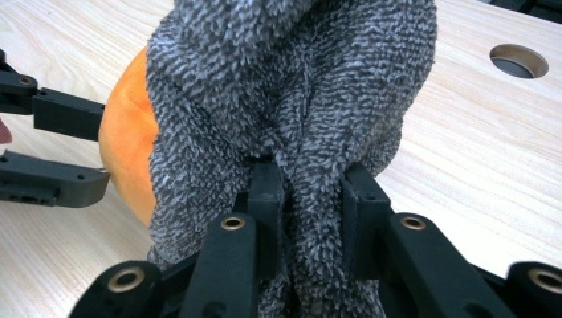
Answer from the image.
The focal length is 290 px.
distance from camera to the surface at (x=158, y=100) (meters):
0.084
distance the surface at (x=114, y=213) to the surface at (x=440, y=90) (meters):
0.283
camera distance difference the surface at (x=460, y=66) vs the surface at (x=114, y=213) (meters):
0.073
